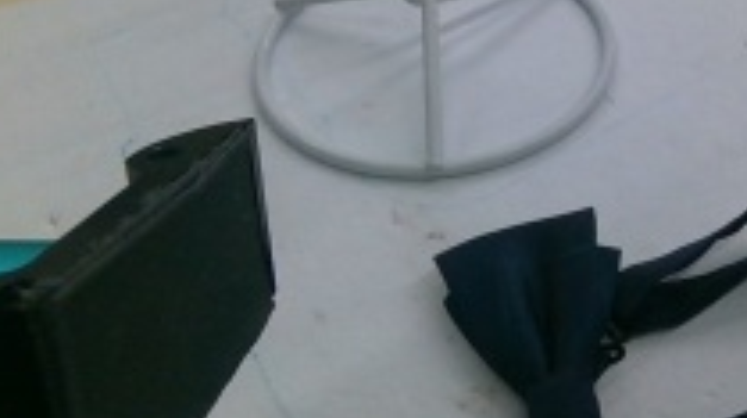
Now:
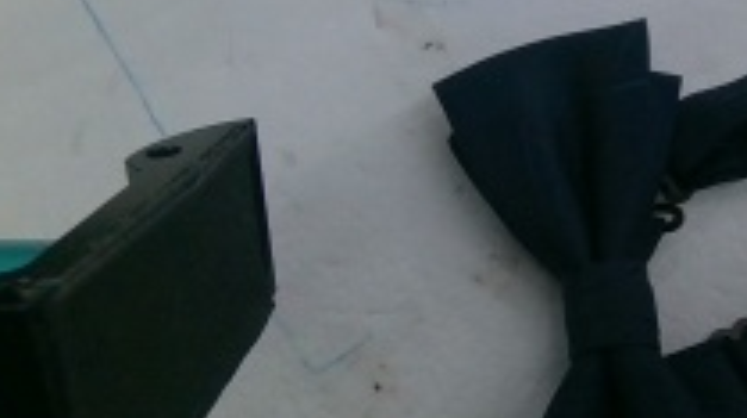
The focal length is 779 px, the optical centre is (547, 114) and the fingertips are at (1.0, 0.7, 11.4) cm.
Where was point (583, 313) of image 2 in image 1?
[542, 412]
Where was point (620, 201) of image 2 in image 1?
[571, 332]
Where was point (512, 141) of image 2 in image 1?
[492, 292]
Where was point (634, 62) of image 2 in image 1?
[583, 236]
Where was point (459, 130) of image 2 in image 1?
[453, 290]
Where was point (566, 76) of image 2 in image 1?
[533, 247]
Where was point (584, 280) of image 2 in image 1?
[542, 387]
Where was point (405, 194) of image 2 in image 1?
[408, 342]
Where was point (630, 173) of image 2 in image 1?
[580, 313]
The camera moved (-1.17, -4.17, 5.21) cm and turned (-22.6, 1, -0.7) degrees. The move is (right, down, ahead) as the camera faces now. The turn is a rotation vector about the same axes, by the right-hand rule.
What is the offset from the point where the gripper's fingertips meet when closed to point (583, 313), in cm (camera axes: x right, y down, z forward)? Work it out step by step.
In image 1: (542, 412)
Lens distortion: small
Without the rotation = (542, 412) rotated by (22.6, -1, 0.7) degrees = (527, 91)
Shift in y = 91 − 313 = -222 px
Pixels from centre = 91 − 114 = -23 px
Depth = (focal length × move down − pixels from centre × move ahead) ÷ shift = (779 × (-4.17) − (-23) × 5.21) ÷ (-222) = (-3248.43 − (-119.83)) ÷ (-222) = -3128.6 ÷ (-222) = 14.1 cm
Right of the camera = (x − centre x) × depth ÷ focal length = (583 − 547) × 14.1 ÷ 779 = 0.7 cm
Down from the camera = (y − centre y) × depth ÷ focal length = (313 − 114) × 14.1 ÷ 779 = 3.6 cm
From the fingertips = (right, down, depth) − fingertips = (0.7, 3.6, 14.1) − (1.0, 0.7, 11.4) = (-0.3, 2.9, 2.7) cm
Between the fingers? no
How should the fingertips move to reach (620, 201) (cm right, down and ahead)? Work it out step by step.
In image 1: (571, 332)
Lens distortion: small
Without the rotation = (571, 332) rotated by (22.6, -1, 0.7) degrees = (556, 19)
Shift in y = 19 − 201 = -182 px
Pixels from centre = 19 − 114 = -95 px
Depth = (focal length × move down − pixels from centre × move ahead) ÷ shift = (779 × (-4.17) − (-95) × 5.21) ÷ (-182) = (-3248.43 − (-494.95)) ÷ (-182) = -2753.48 ÷ (-182) = 15.1 cm
Right of the camera = (x − centre x) × depth ÷ focal length = (620 − 547) × 15.1 ÷ 779 = 1.4 cm
Down from the camera = (y − centre y) × depth ÷ focal length = (201 − 114) × 15.1 ÷ 779 = 1.7 cm
From the fingertips = (right, down, depth) − fingertips = (1.4, 1.7, 15.1) − (1.0, 0.7, 11.4) = (0.4, 1.0, 3.7) cm
Between the fingers? no
